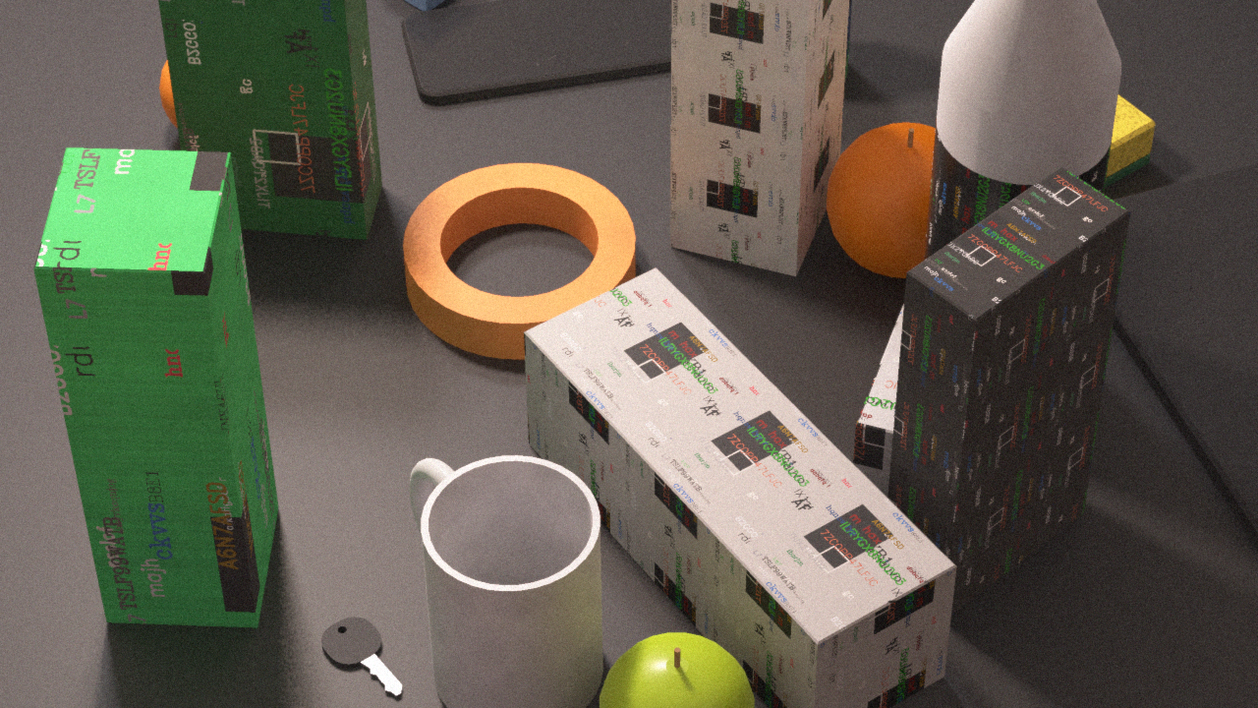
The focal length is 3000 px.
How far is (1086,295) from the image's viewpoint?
122.4cm

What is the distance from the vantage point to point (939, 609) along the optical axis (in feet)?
4.069

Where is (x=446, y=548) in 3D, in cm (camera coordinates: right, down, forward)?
(-7.6, 8.1, 125.5)

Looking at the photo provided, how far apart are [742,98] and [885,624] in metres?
0.283

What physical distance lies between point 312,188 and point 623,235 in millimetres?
153

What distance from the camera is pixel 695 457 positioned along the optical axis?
126.9 centimetres

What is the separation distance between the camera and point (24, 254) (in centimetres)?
146.5

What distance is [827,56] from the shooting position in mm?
1395

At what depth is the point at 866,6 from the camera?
159.4 centimetres

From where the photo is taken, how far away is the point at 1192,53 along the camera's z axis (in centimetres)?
156.5

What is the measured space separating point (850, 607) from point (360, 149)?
36.8cm

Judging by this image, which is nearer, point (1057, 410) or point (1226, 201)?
point (1057, 410)

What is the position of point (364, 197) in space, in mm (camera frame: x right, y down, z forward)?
(-128, -76, 1452)

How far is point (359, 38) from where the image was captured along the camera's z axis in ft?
4.608

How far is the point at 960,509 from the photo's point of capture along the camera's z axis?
4.103 ft

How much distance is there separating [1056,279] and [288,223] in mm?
434

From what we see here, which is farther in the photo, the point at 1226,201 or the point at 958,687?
the point at 1226,201

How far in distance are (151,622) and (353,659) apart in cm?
9.1

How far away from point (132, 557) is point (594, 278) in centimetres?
27.2

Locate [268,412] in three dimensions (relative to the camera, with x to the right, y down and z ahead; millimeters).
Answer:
(-167, 27, 1390)

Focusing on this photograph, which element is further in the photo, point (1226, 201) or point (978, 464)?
point (1226, 201)
